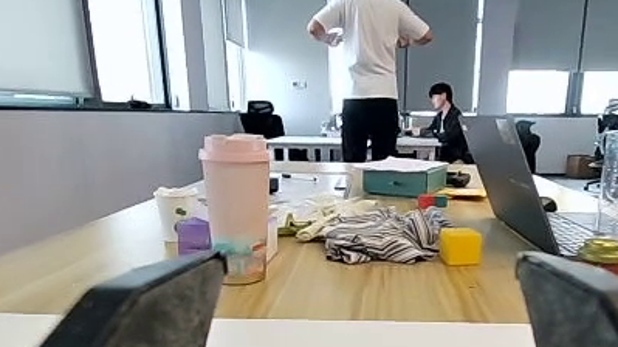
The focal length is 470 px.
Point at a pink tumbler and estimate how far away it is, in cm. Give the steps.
Position in the image: (233, 160)
Opposite edges: (208, 209), (267, 209)
Size in pixels = 267 - 208 = 59 px
Actual size: about 6.8 cm
Depth = focal length * actual size / size in pixels = 470 * 6.8 / 59 = 54.2 cm
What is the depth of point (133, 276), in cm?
7.4
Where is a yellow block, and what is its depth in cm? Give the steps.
Position in the image: (460, 245)
Opposite edges: (440, 247), (482, 247)
Size in pixels = 482 - 440 = 42 px
Actual size: about 5.5 cm
Depth = focal length * actual size / size in pixels = 470 * 5.5 / 42 = 61.5 cm
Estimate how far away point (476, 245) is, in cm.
63.0
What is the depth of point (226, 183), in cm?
54.4
